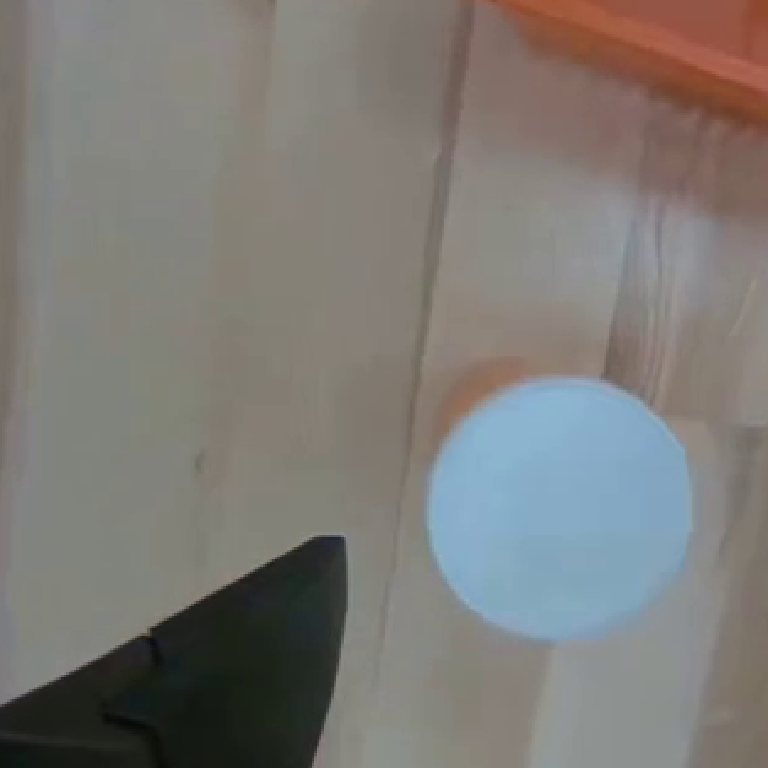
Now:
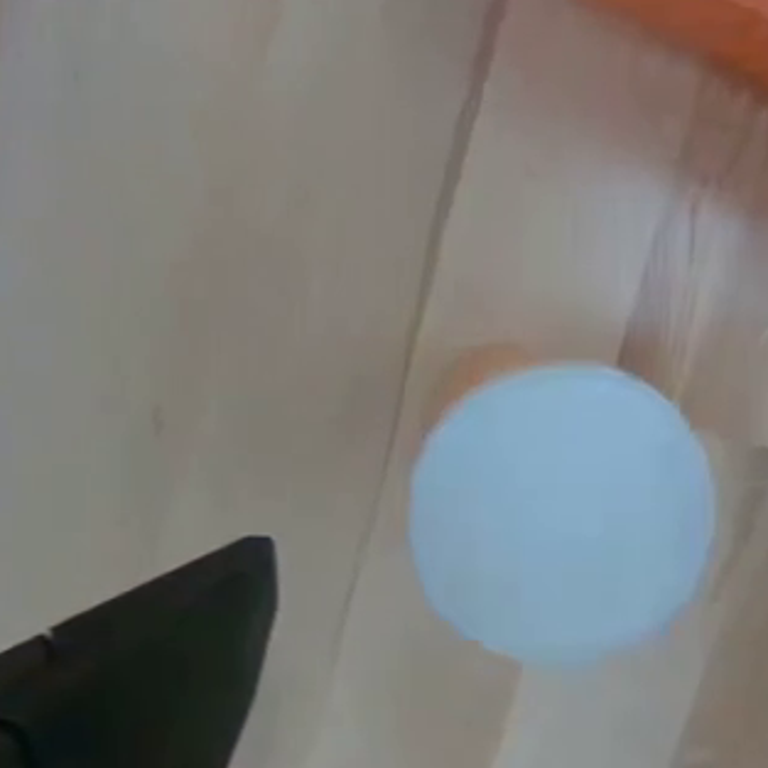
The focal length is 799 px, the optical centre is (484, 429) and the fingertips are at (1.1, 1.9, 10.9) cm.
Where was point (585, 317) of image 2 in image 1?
[572, 324]
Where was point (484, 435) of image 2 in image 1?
[489, 448]
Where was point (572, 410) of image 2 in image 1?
[558, 417]
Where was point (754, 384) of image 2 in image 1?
[732, 369]
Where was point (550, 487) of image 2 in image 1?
[547, 486]
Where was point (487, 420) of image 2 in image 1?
[490, 435]
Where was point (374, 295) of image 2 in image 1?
[380, 325]
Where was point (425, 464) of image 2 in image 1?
[440, 474]
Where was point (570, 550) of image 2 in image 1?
[570, 538]
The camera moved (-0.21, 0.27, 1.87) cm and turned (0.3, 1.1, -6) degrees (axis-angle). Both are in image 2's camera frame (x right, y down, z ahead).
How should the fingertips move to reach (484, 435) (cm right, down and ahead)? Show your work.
In image 1: (489, 448)
Lens distortion: small
With the camera's turn undone = (489, 448) rotated by (-0.3, -1.1, 6) degrees = (471, 452)
Shift in y = 452 - 435 = 17 px
Pixels from centre = 452 - 429 = 23 px
Depth = (focal length * move down - pixels from centre * move ahead) / shift = (799 * 0.27 - 23 * 1.87) / 17 = (215.73 - 43.01) / 17 = 172.72 / 17 = 10.2 cm
Right of the camera = (x - centre x) * depth / focal length = (484 - 484) * 10.2 / 799 = 0.0 cm
Down from the camera = (y - centre y) * depth / focal length = (435 - 429) * 10.2 / 799 = 0.1 cm
From the fingertips = (right, down, depth) - fingertips = (0.0, 0.1, 10.2) - (1.1, 1.9, 10.9) = (-1.1, -1.8, -0.7) cm
If I closed now, would that point be between the fingertips? no
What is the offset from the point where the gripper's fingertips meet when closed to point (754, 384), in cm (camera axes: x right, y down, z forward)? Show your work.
In image 1: (732, 369)
Lens distortion: small
With the camera's turn undone = (732, 369) rotated by (-0.3, -1.1, 6) degrees = (720, 399)
Shift in x = 720 - 754 = -34 px
Pixels from centre = 720 - 484 = 236 px
Depth = (focal length * move right - pixels from centre * move ahead) / shift = (799 * (-0.21) - 236 * 1.87) / (-34) = (-167.79 - 441.32) / (-34) = -609.11 / (-34) = 17.9 cm
Right of the camera = (x - centre x) * depth / focal length = (754 - 484) * 17.9 / 799 = 6.0 cm
Down from the camera = (y - centre y) * depth / focal length = (384 - 429) * 17.9 / 799 = -1.0 cm
From the fingertips = (right, down, depth) - fingertips = (6.0, -1.0, 17.9) - (1.1, 1.9, 10.9) = (4.9, -2.9, 7.0) cm
If I closed now, would that point be between the fingertips? no
